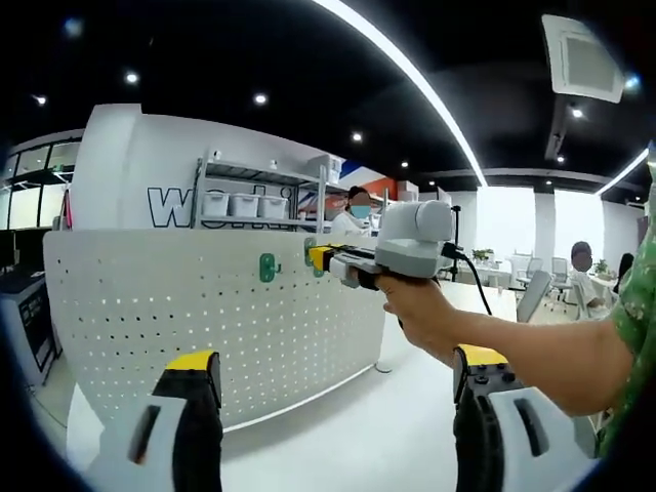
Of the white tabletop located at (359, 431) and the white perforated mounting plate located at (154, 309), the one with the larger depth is the white tabletop.
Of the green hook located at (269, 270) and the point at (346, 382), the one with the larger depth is the point at (346, 382).
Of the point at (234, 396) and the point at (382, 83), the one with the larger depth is the point at (382, 83).
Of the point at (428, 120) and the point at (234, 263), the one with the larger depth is the point at (428, 120).
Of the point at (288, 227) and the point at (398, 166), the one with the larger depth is the point at (398, 166).
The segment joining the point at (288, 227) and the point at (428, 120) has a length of 109.2 inches.
